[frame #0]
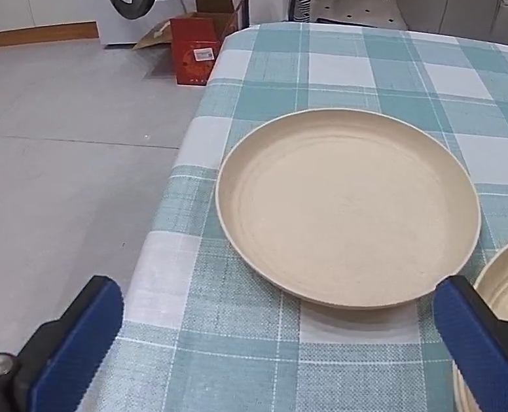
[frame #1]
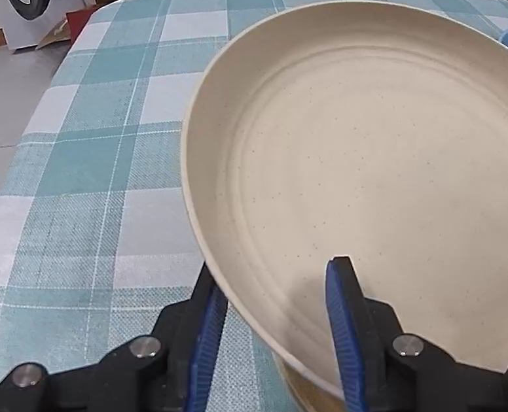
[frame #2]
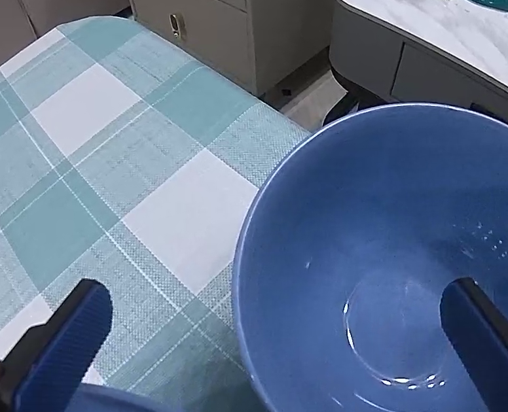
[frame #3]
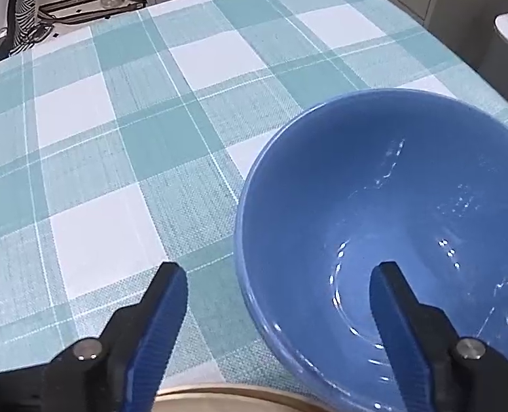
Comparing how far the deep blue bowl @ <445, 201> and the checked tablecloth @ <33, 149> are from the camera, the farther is the checked tablecloth.
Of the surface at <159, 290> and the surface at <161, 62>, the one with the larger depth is the surface at <161, 62>.
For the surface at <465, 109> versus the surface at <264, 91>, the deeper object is the surface at <264, 91>.
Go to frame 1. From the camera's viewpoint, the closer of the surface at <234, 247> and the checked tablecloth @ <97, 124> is the surface at <234, 247>.
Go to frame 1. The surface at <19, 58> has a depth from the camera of 132 cm.
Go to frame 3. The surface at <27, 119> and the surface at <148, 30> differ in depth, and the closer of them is the surface at <27, 119>.
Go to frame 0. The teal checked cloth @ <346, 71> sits 44 cm from the camera.
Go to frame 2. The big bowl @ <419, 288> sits 19 cm from the camera.
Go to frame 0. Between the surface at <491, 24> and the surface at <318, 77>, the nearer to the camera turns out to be the surface at <318, 77>.
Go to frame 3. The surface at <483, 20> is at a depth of 69 cm.
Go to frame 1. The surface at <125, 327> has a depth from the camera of 20 cm.
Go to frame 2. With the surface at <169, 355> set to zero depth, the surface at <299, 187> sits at -4 cm.
